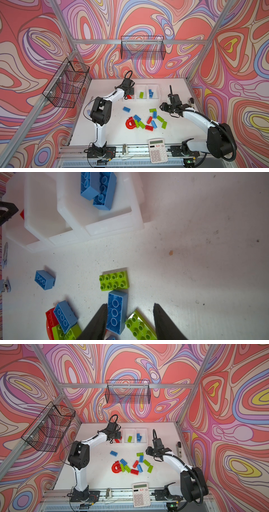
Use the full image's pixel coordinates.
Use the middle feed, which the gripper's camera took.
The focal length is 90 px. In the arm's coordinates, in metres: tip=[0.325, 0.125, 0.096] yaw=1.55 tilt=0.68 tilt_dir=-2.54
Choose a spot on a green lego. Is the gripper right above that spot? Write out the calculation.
Green lego: at (139, 326)
Where the gripper would land: (148, 288)
Error right in the picture ~ -0.014 m
Error up in the picture ~ -0.060 m
Picture right, in the arm's axes = (cos(yaw), sin(yaw)) = (cos(1.55), sin(1.55)) = (0.021, 1.000)
Picture up, in the arm's axes = (-sin(yaw), cos(yaw)) = (-1.000, 0.021)
Move = error right * picture right + error up * picture up = -0.014 * (0.021, 1.000) + (-0.060) * (-1.000, 0.021) = (0.060, -0.015) m
Goal = tip + move = (0.325, 0.125) + (0.060, -0.015) = (0.385, 0.110) m
Distance to move = sqrt(0.060**2 + (-0.015)**2) = 0.062 m
Lined up (within 0.02 m)? 0.062 >= 0.02, so no
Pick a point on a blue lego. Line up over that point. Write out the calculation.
Blue lego: at (116, 311)
Where the gripper would land: (148, 288)
Error right in the picture ~ -0.059 m
Error up in the picture ~ -0.044 m
Picture right, in the arm's axes = (cos(yaw), sin(yaw)) = (cos(1.55), sin(1.55)) = (0.021, 1.000)
Picture up, in the arm's axes = (-sin(yaw), cos(yaw)) = (-1.000, 0.021)
Move = error right * picture right + error up * picture up = -0.059 * (0.021, 1.000) + (-0.044) * (-1.000, 0.021) = (0.043, -0.060) m
Goal = tip + move = (0.325, 0.125) + (0.043, -0.060) = (0.368, 0.065) m
Distance to move = sqrt(0.043**2 + (-0.060)**2) = 0.074 m
Lined up already (within 0.02 m)? 0.074 >= 0.02, so no
